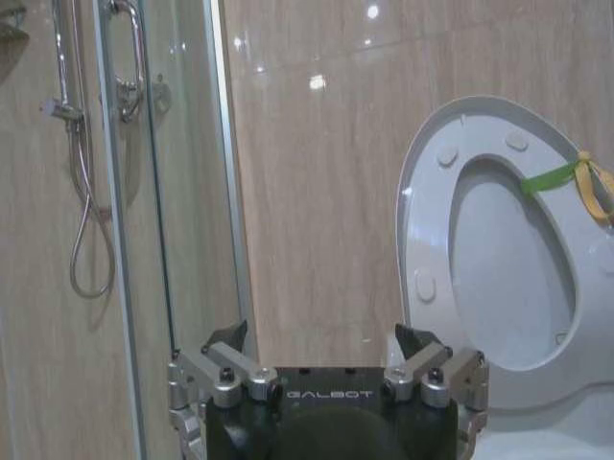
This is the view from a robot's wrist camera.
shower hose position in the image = (84,220)
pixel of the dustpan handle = not visible
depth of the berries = berries not visible
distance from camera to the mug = not found
